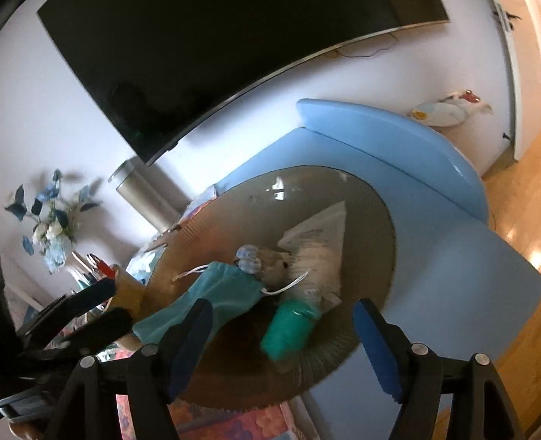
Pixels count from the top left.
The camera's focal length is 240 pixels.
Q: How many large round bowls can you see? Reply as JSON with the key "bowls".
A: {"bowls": 1}
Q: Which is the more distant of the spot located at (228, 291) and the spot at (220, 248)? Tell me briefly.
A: the spot at (220, 248)
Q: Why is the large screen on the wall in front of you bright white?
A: The large screen on the wall is black, not bright white.
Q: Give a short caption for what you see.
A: Robot gripper over assorted items on a blue surface
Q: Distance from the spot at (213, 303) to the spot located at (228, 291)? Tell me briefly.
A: Around 20 millimeters.
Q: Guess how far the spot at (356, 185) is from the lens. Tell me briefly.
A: Around 221 millimeters.
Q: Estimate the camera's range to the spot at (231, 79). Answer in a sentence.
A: The camera is 378 millimeters from the spot at (231, 79).
